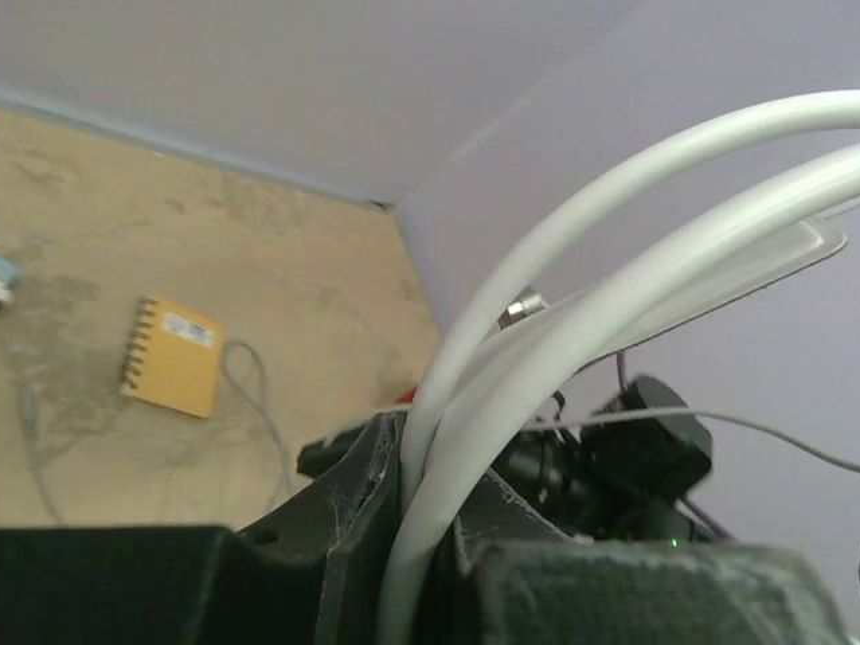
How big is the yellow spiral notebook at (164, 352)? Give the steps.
Physical size: about 8.3 cm
Endpoints: (129, 342), (218, 368)
Apparent size = sqrt((218 - 129)^2 + (368 - 342)^2) = 93 px
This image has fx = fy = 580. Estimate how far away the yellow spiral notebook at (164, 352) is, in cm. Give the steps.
Distance from the camera = focal length * physical size / apparent size = 580 * 8.3 / 93 = 51.8 cm
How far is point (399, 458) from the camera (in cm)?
10.8
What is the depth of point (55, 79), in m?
0.546
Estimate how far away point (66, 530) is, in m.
0.034
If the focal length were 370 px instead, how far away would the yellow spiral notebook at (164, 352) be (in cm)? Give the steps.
Distance from the camera = focal length * physical size / apparent size = 370 * 8.3 / 93 = 33.0 cm
